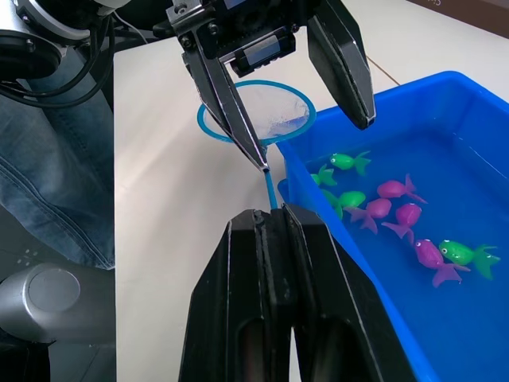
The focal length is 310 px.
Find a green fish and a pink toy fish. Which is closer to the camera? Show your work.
Green fish: pixel (342, 161), depth ≈ 30.5 cm
Pink toy fish: pixel (377, 208), depth ≈ 26.4 cm
Depths: 26.4 < 30.5
Closer to the camera: pink toy fish
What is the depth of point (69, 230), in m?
0.734
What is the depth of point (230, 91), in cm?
14.5
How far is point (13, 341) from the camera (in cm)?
32.3
